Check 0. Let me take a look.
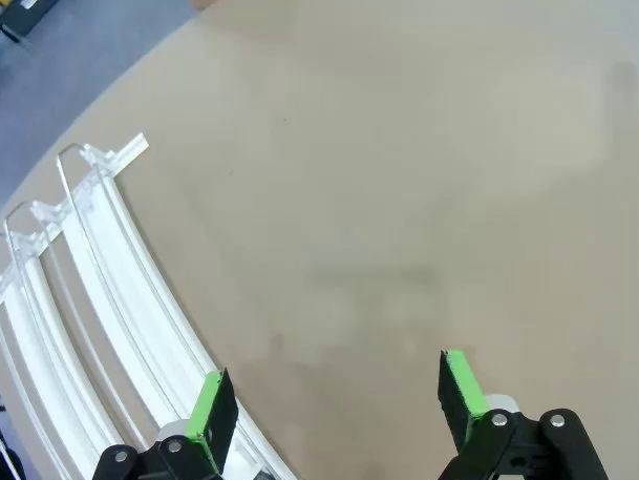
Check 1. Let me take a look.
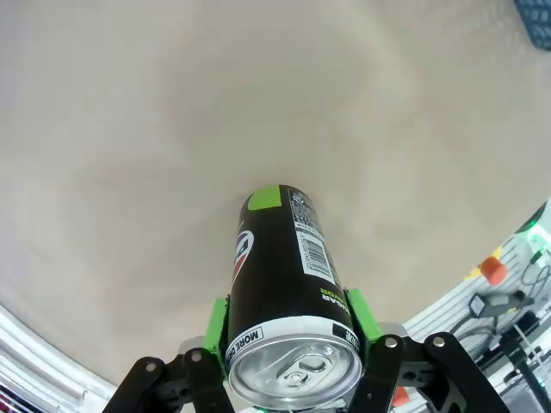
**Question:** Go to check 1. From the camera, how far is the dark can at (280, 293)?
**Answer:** About 12.3cm

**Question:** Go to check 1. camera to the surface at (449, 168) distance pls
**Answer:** About 24.5cm

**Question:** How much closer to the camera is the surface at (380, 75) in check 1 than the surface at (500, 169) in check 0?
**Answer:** 4.2cm

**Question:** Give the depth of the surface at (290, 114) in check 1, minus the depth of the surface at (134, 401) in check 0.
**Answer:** -4.3cm

